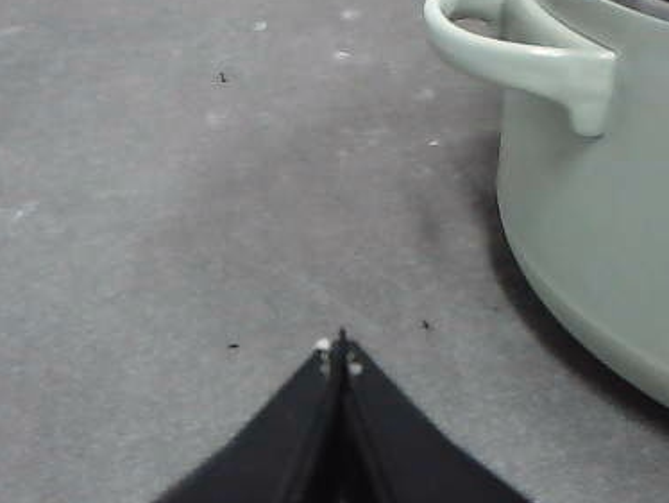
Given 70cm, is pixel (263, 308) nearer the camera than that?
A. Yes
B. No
A
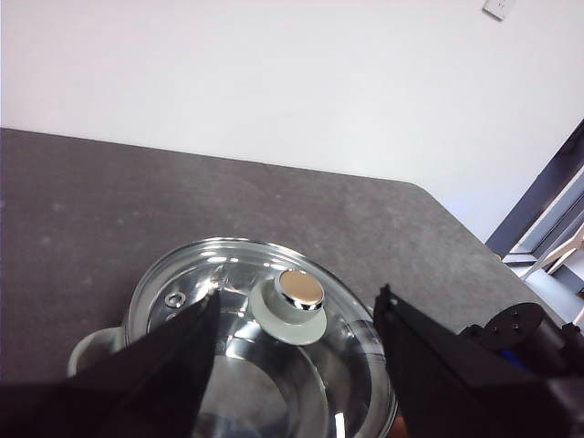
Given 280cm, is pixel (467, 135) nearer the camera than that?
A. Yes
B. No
A
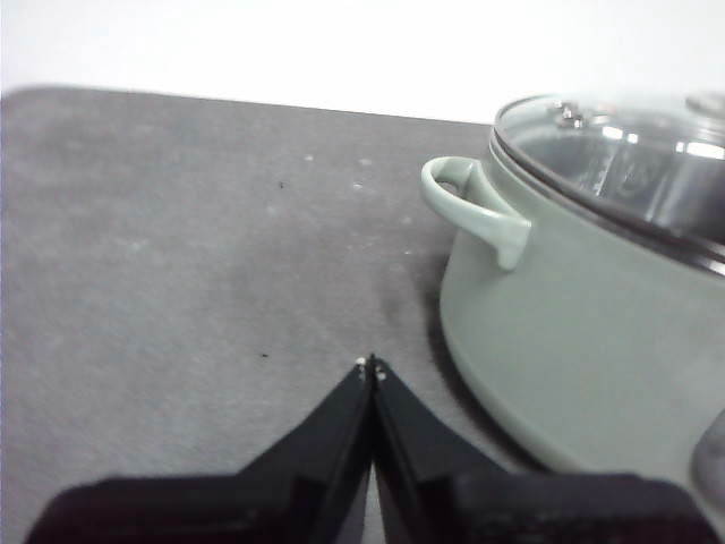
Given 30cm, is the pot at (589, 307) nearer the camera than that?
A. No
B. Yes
B
